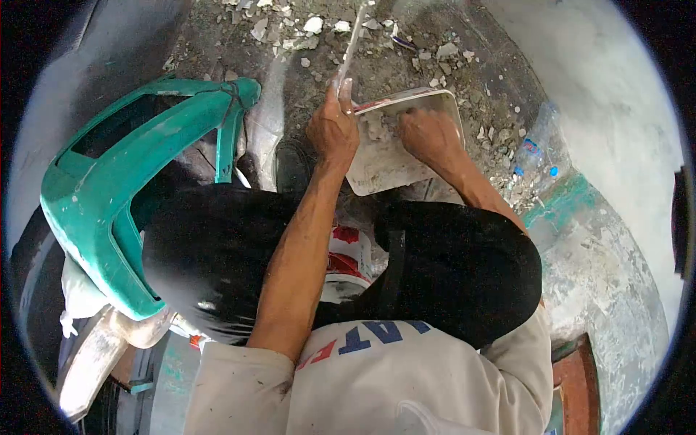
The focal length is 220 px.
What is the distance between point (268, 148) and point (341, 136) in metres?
0.28

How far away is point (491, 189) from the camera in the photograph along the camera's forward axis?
0.29 m

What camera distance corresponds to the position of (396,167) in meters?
0.47

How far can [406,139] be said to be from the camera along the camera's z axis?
1.118ft

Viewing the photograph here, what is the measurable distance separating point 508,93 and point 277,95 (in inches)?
22.05

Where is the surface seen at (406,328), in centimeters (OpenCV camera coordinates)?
(5.8, 10.9, 20.7)

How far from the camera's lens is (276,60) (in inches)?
14.71

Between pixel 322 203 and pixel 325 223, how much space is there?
0.03 m

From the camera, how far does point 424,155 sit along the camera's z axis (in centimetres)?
32.6

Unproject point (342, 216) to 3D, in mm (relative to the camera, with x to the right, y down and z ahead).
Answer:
(-22, -17, 682)

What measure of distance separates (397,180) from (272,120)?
12.68 inches

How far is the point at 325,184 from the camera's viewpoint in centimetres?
32.8

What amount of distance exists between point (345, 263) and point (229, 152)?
1.301 feet

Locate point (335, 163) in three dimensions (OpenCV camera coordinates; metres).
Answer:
(-0.022, -0.092, 0.341)

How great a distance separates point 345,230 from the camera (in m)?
0.68

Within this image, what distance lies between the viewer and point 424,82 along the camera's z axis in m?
0.40

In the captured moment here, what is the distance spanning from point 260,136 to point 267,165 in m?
0.08

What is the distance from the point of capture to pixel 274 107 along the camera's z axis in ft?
1.48
